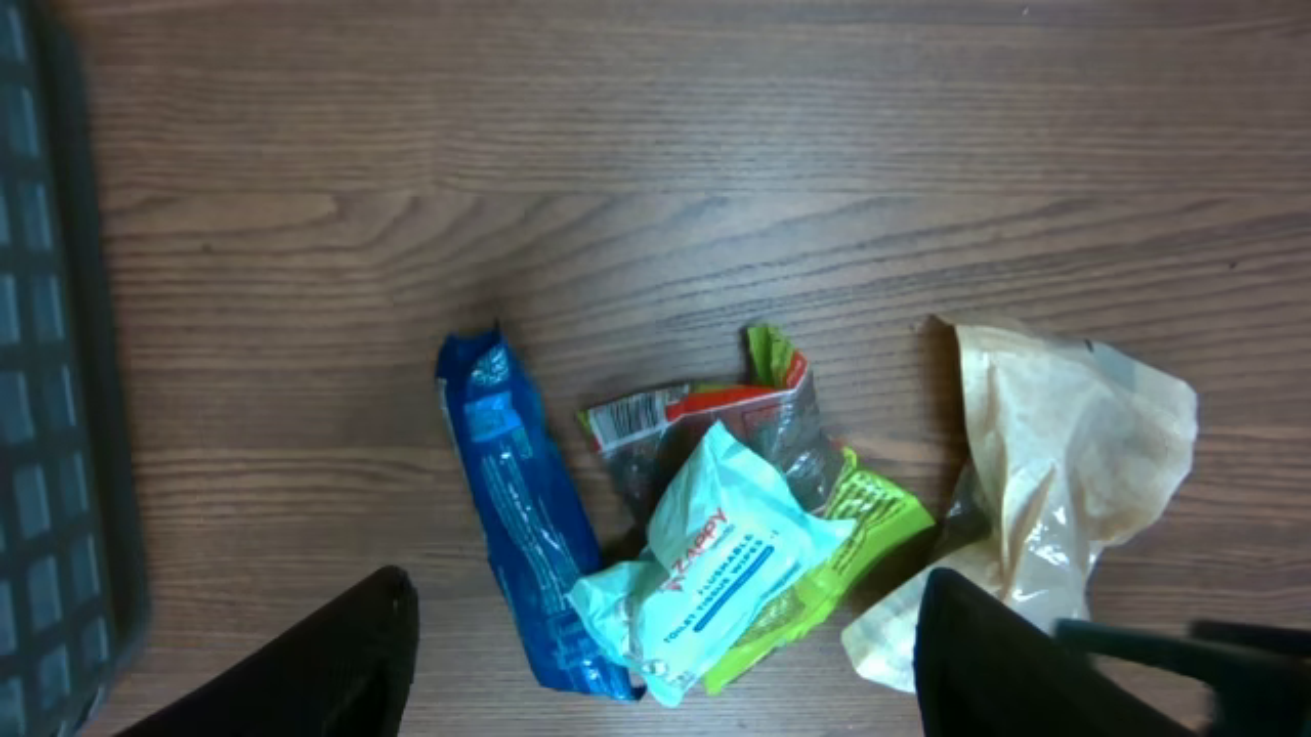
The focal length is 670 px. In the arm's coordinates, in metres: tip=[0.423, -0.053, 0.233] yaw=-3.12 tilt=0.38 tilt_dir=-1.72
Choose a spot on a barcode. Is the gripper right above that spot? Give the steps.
Barcode: pixel (625, 420)
Where the gripper would land: (623, 401)
Gap right in the picture ≈ 0.001 m
Gap up in the picture ≈ -0.009 m
Picture right, in the arm's axes = (cos(yaw), sin(yaw)) = (cos(-3.12), sin(-3.12)) = (-1.000, -0.022)
Picture up, in the arm's axes = (-sin(yaw), cos(yaw)) = (0.022, -1.000)
Move = gap right * picture right + gap up * picture up = 0.001 * (-1.000, -0.022) + (-0.009) * (0.022, -1.000) = (-0.001, 0.009) m
Target = tip + move = (0.423, -0.053) + (-0.001, 0.009) = (0.422, -0.044) m
Length of the move = sqrt((-0.001)^2 + 0.009^2) = 0.009 m
Lined up (within 0.02 m)? 0.009 < 0.02, so yes
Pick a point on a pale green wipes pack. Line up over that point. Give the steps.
Pale green wipes pack: pixel (670, 604)
Where the gripper would land: (623, 401)
Gap right in the picture ≈ 0.019 m
Gap up in the picture ≈ -0.078 m
Picture right, in the arm's axes = (cos(yaw), sin(yaw)) = (cos(-3.12), sin(-3.12)) = (-1.000, -0.022)
Picture up, in the arm's axes = (-sin(yaw), cos(yaw)) = (0.022, -1.000)
Move = gap right * picture right + gap up * picture up = 0.019 * (-1.000, -0.022) + (-0.078) * (0.022, -1.000) = (-0.021, 0.078) m
Target = tip + move = (0.423, -0.053) + (-0.021, 0.078) = (0.402, 0.025) m
Length of the move = sqrt((-0.021)^2 + 0.078^2) = 0.081 m
Lined up already (within 0.02 m)? 0.081 >= 0.02, so no
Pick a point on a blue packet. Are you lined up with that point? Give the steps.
Blue packet: pixel (543, 551)
Where the gripper would land: (623, 401)
Gap right in the picture ≈ -0.036 m
Gap up in the picture ≈ -0.067 m
Picture right, in the arm's axes = (cos(yaw), sin(yaw)) = (cos(-3.12), sin(-3.12)) = (-1.000, -0.022)
Picture up, in the arm's axes = (-sin(yaw), cos(yaw)) = (0.022, -1.000)
Move = gap right * picture right + gap up * picture up = -0.036 * (-1.000, -0.022) + (-0.067) * (0.022, -1.000) = (0.035, 0.068) m
Target = tip + move = (0.423, -0.053) + (0.035, 0.068) = (0.458, 0.015) m
Length of the move = sqrt(0.035^2 + 0.068^2) = 0.076 m
Lined up (within 0.02 m)? 0.076 >= 0.02, so no
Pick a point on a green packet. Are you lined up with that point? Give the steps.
Green packet: pixel (867, 500)
Where the gripper would land: (623, 401)
Gap right in the picture ≈ 0.121 m
Gap up in the picture ≈ -0.050 m
Picture right, in the arm's axes = (cos(yaw), sin(yaw)) = (cos(-3.12), sin(-3.12)) = (-1.000, -0.022)
Picture up, in the arm's axes = (-sin(yaw), cos(yaw)) = (0.022, -1.000)
Move = gap right * picture right + gap up * picture up = 0.121 * (-1.000, -0.022) + (-0.050) * (0.022, -1.000) = (-0.122, 0.047) m
Target = tip + move = (0.423, -0.053) + (-0.122, 0.047) = (0.301, -0.006) m
Length of the move = sqrt((-0.122)^2 + 0.047^2) = 0.131 m
Lined up (within 0.02 m)? 0.131 >= 0.02, so no
